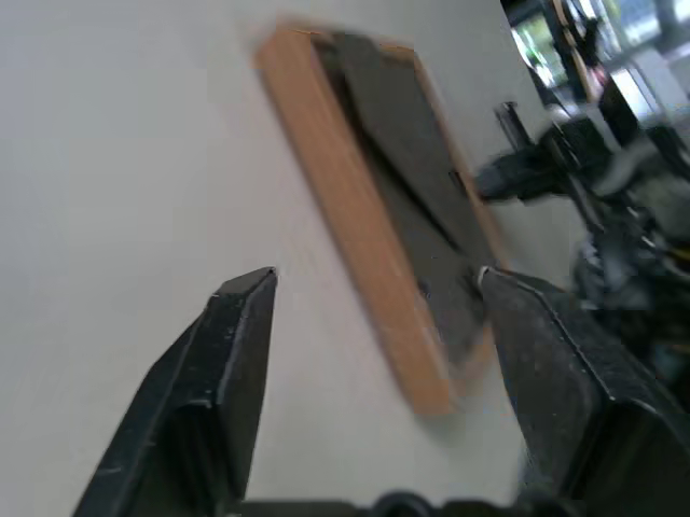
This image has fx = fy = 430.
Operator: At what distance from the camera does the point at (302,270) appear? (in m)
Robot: It's roughly 0.178 meters from the lens.
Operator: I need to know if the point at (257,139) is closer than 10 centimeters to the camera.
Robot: Nope.
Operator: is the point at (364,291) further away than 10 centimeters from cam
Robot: Yep.
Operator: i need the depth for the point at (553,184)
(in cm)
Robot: Depth: 30.8 centimeters.
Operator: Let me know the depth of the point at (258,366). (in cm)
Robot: Looks like 7.8 centimeters.
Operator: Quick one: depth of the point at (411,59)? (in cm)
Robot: Its depth is about 29.4 centimeters.
